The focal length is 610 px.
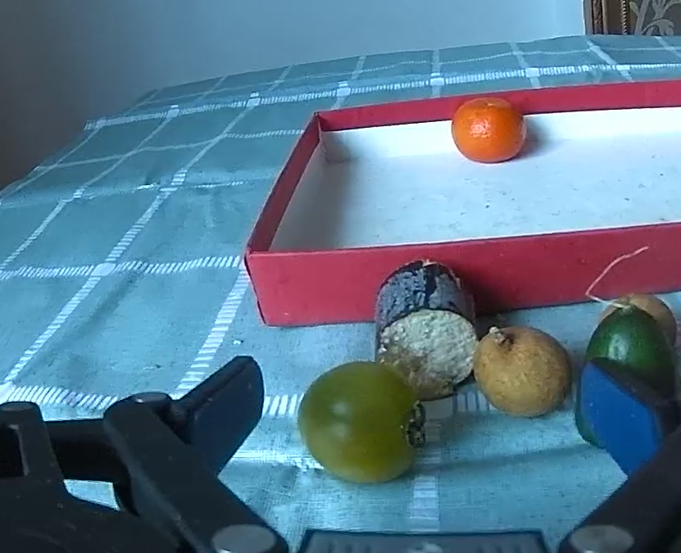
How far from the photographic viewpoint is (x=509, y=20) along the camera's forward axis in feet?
2.913

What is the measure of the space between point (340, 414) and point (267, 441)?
44 mm

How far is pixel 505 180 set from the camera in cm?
32.5

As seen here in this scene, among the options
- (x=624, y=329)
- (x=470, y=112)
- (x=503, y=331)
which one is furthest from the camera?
(x=470, y=112)

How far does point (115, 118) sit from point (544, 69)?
453 mm

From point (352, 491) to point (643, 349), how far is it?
0.298 ft

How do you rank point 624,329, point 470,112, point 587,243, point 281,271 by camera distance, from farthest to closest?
point 470,112 → point 281,271 → point 587,243 → point 624,329

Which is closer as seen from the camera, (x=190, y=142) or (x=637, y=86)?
(x=637, y=86)

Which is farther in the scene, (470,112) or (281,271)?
(470,112)

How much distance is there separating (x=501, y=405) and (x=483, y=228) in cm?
12.4

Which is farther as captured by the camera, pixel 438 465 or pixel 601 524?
pixel 438 465

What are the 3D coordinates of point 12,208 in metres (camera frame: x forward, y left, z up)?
(0.439, 0.265, 0.048)

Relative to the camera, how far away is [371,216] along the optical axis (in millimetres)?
314

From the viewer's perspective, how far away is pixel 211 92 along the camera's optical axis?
682 millimetres

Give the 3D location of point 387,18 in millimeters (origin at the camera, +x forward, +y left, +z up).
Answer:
(878, -65, 395)

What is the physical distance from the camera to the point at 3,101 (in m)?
0.861

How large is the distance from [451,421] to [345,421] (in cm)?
4.4

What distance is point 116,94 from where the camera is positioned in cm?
88.9

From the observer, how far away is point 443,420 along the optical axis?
0.617 feet

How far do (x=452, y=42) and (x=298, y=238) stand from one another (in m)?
0.725

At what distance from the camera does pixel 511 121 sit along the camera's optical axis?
33.4 cm

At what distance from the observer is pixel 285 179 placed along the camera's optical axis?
298 mm

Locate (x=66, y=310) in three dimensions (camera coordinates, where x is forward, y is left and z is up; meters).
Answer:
(0.288, 0.139, -0.019)
